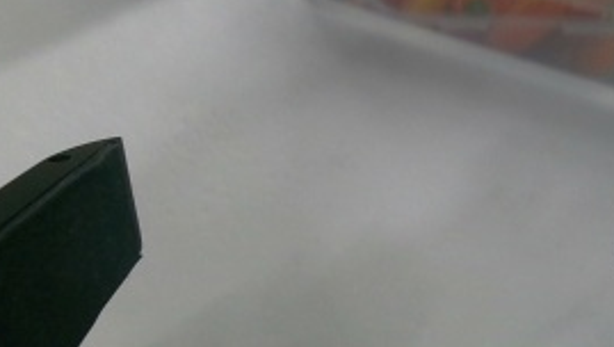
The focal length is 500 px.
(1) What's the range from the camera to the spot at (101,101)? Give it in m. A rough figure will do.
Solution: 0.17m.
(2) Is it the spot at (450,341) or the spot at (535,158) that's closer to the camera?
Solution: The spot at (450,341).
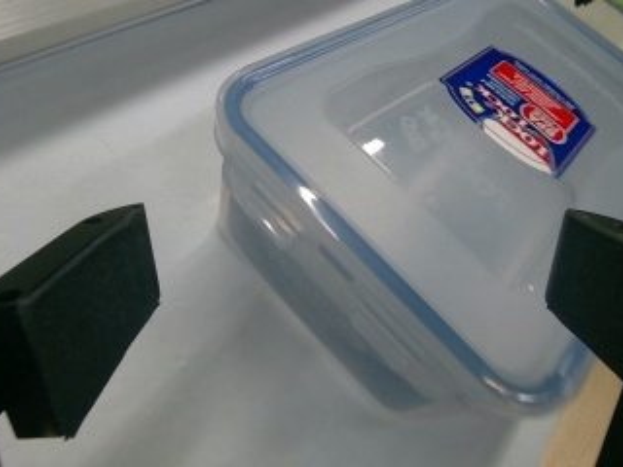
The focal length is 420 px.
(3) What's the range from the camera to the spot at (182,168)? Give it in m. A rough figure will do.
Solution: 0.18m.
(4) Is it the spot at (232,57) or the spot at (174,246) that's closer to the camera?
Solution: The spot at (174,246).
